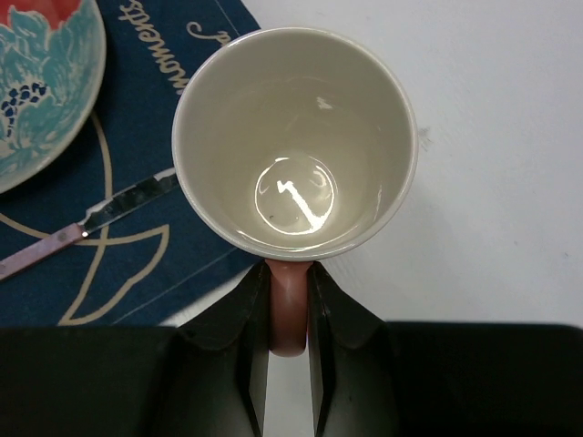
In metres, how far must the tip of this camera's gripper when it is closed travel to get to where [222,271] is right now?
0.12

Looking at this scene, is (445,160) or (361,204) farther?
(445,160)

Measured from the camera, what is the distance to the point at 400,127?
0.13 metres

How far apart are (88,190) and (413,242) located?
24.3cm

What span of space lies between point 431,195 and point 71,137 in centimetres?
26.2

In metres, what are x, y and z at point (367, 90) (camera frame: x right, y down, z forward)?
(0.029, -0.047, 0.133)

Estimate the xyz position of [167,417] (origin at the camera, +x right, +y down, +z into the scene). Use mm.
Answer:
(-12, 21, 37)

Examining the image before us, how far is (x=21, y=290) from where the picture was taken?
0.25 meters

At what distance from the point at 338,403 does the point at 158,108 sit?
267 millimetres

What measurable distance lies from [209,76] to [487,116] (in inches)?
9.90

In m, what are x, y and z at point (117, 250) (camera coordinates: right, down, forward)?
(-0.123, 0.024, 0.256)

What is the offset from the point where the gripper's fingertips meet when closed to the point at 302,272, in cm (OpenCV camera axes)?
(0.5, -0.1, -2.0)

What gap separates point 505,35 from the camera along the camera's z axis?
300 millimetres

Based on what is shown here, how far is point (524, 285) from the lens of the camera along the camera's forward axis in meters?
0.27

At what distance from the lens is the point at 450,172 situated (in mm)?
279

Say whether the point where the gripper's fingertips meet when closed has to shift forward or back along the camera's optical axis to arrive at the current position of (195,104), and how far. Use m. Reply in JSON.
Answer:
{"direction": "back", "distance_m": 0.025}

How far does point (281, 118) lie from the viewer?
0.15 m

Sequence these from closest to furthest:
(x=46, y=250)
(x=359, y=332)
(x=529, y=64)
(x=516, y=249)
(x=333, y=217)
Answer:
1. (x=359, y=332)
2. (x=333, y=217)
3. (x=46, y=250)
4. (x=516, y=249)
5. (x=529, y=64)

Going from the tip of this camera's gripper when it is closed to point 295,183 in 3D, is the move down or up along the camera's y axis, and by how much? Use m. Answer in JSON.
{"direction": "up", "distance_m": 0.037}

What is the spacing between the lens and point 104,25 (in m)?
0.28

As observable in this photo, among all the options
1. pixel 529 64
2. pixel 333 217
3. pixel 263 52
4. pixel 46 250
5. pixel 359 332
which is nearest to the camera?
pixel 359 332

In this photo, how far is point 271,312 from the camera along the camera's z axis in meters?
0.13

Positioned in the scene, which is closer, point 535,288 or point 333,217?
point 333,217

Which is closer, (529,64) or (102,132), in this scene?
(102,132)

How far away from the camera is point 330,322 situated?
0.266 ft

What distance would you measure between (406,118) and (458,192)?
179 millimetres

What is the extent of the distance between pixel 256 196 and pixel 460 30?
25.3cm
